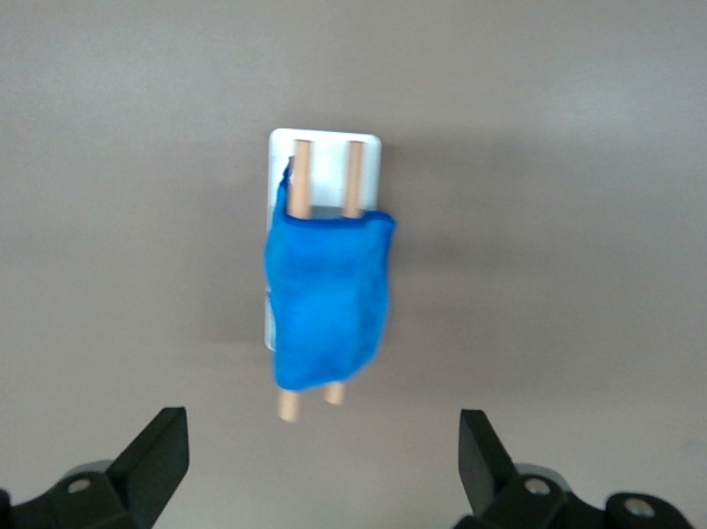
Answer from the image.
- more remote of pixel column 302, row 471 and pixel column 26, row 234: pixel column 302, row 471
- pixel column 316, row 345 depth from viewpoint: 39.2 cm
- pixel column 681, row 31 distance from viewpoint: 45.7 cm
